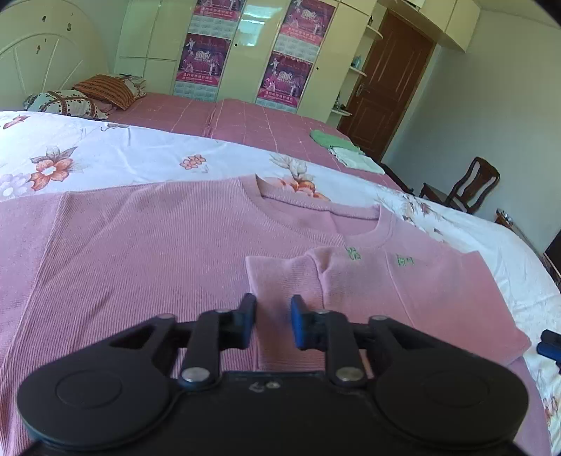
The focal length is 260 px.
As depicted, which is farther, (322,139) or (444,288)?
(322,139)

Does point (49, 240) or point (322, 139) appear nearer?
point (49, 240)

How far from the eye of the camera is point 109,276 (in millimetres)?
141

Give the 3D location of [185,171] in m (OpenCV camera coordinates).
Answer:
(-0.094, -0.071, 0.262)

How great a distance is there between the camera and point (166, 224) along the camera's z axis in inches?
7.55

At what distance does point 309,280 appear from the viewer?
18.7 centimetres

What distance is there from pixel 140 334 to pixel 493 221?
101.10 inches

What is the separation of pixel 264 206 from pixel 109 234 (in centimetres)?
14.3

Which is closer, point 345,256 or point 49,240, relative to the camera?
point 49,240

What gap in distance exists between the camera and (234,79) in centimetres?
192.6

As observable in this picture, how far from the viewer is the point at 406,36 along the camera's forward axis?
2.033 m

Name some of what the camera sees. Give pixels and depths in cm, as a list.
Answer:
- wooden chair (466, 189): 198.6 cm
- brown door (389, 84): 248.0 cm
- pink checked bed (245, 122): 124.9 cm
- pink sweater (140, 252): 16.4 cm

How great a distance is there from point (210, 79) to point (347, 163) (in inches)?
59.05

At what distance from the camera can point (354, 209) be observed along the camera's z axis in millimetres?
310

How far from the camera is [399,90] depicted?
2.539 meters

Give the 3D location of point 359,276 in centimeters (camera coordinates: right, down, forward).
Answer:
(7.1, 3.2, 20.8)

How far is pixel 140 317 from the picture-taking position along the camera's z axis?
13.1 cm

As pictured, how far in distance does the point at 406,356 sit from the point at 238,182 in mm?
231
